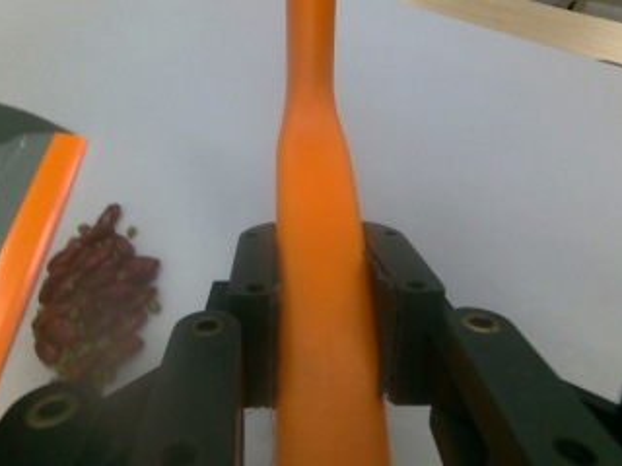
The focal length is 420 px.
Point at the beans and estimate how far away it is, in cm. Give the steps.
Position in the image: (96, 292)
Edges: (44, 362), (139, 255)
Apparent size = √((139 - 44)² + (362 - 255)²) = 143 px
Real size ≈ 5.6 cm
Depth = focal length · real size / apparent size = 420 · 5.6 / 143 = 16.4 cm
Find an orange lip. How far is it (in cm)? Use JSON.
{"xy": [4, 292], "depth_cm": 18.3}
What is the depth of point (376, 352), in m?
0.084
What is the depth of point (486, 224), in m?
0.196
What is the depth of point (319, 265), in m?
0.093
